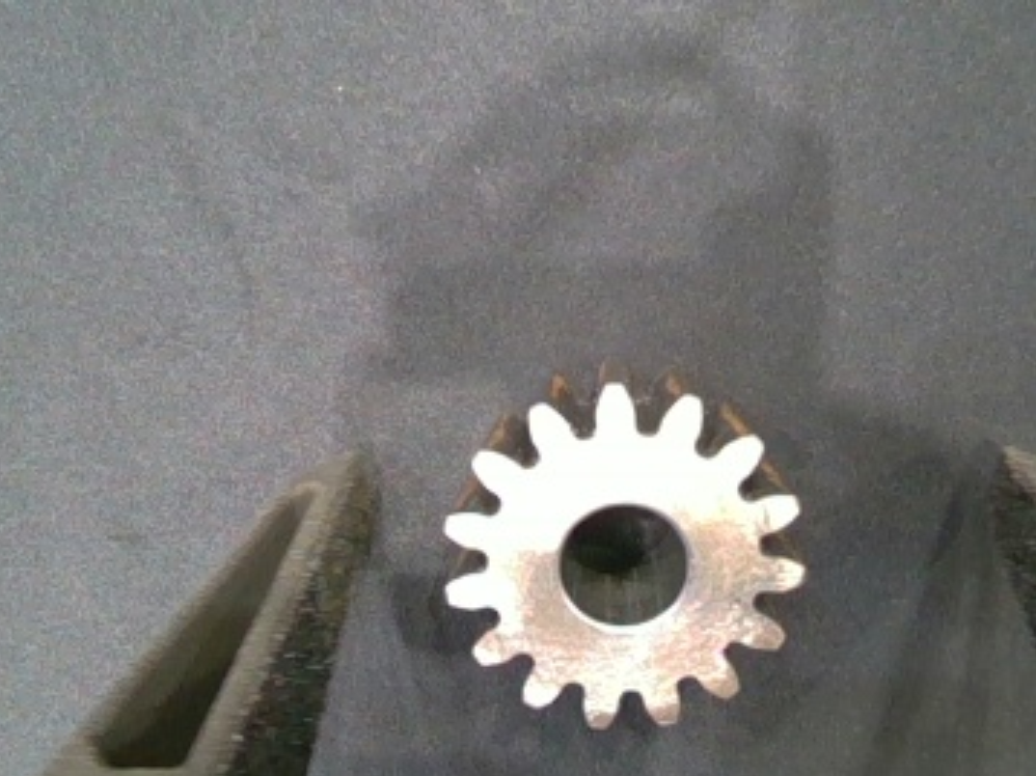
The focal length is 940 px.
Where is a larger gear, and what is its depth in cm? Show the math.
Pixel: (620, 490)
Edge pixels: (608, 383), (633, 689)
Apparent span = √((633 - 608)² + (689 - 383)²) = 307 px
Physical span ≈ 3.6 cm
Depth = focal length × physical span / apparent span = 940 × 3.6 / 307 = 11.0 cm
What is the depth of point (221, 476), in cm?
13.1
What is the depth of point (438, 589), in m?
0.136
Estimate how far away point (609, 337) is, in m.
0.125
